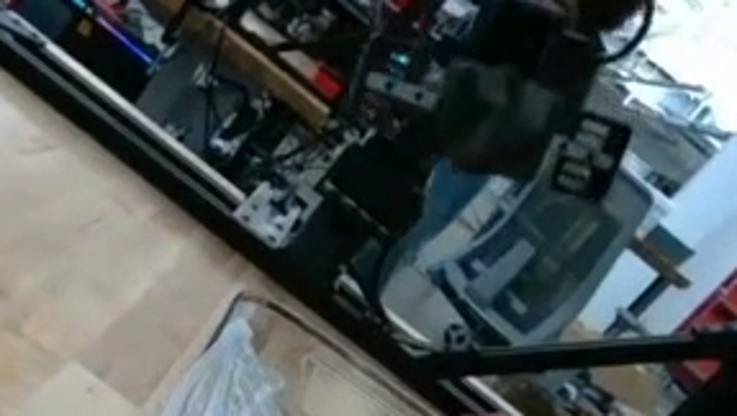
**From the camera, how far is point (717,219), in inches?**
Around 188.6 inches.

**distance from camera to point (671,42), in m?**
5.295 meters, roughly.

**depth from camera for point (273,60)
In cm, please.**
That's 226.4 centimeters.

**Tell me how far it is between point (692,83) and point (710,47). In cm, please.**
Around 25.0 centimeters.

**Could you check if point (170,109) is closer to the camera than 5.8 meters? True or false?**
True.

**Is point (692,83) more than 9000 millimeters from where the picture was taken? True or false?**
False.

